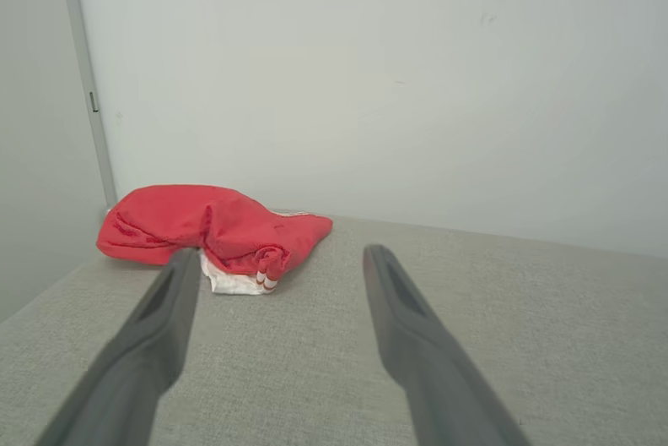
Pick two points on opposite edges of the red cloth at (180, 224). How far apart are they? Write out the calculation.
Real size: about 22.4 cm
Opposite edges: (108, 215), (315, 243)
Apparent size = sqrt((315 - 108)^2 + (243 - 215)^2) = 209 px
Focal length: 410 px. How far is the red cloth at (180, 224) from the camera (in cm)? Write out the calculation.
Depth = focal length * real size / apparent size = 410 * 22.4 / 209 = 43.9 cm
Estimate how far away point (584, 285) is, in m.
0.394
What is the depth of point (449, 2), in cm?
57.8
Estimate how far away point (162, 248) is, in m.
0.414
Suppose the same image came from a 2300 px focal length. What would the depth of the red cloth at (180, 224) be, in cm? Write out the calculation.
Depth = focal length * real size / apparent size = 2300 * 22.4 / 209 = 246.5 cm
